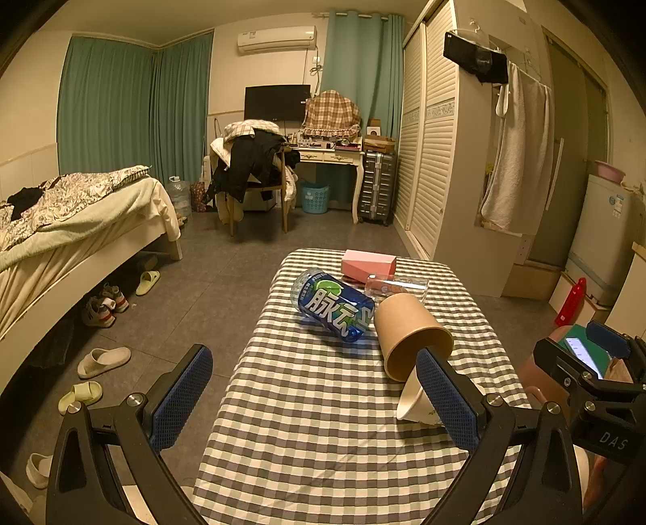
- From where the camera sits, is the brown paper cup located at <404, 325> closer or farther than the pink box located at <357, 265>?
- Closer.
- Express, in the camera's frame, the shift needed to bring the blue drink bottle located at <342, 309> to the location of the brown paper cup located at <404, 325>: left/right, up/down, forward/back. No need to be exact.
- 0.06 m right, 0.01 m down, 0.05 m back.
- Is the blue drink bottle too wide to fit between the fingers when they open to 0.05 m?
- Yes.
